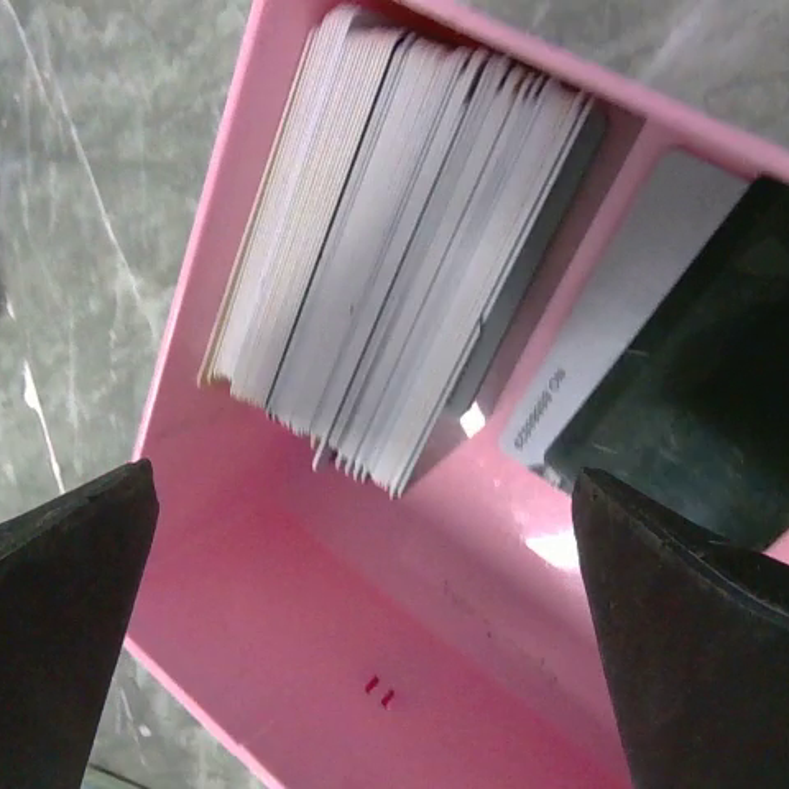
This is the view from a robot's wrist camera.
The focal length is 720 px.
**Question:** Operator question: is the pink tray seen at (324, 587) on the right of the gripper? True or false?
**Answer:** False.

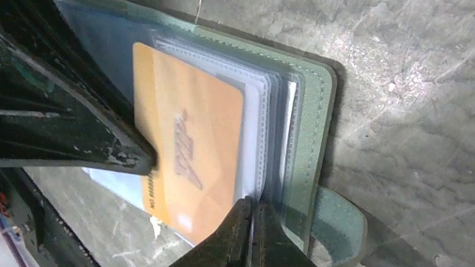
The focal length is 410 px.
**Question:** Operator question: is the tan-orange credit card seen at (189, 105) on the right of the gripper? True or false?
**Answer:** False.

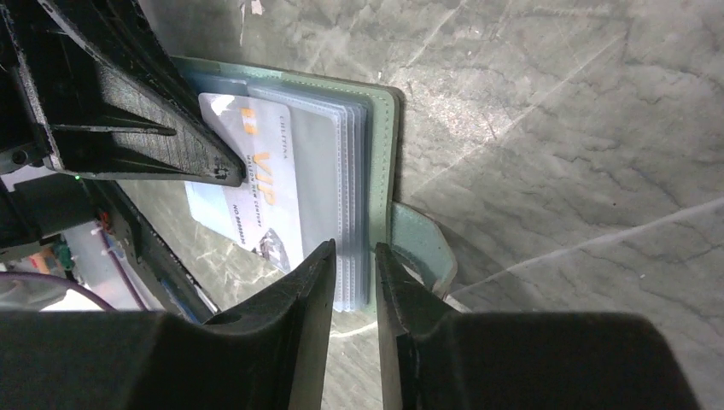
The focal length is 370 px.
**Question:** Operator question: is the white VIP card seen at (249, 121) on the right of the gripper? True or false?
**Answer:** False.

